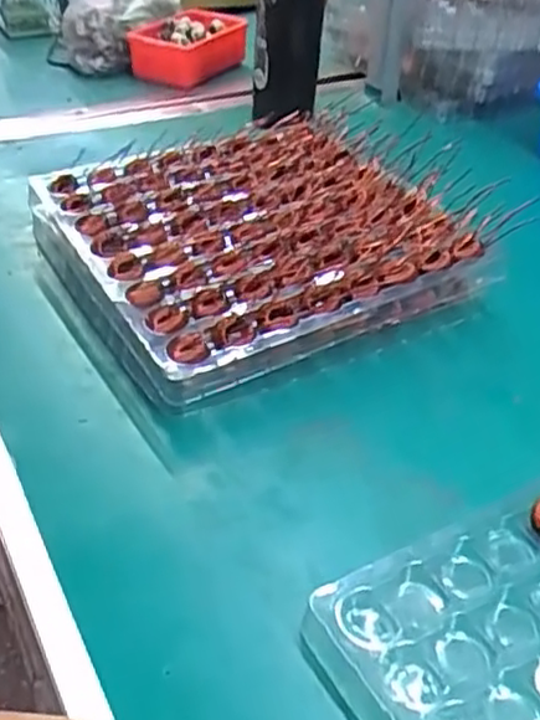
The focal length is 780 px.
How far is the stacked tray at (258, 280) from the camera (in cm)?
63.9
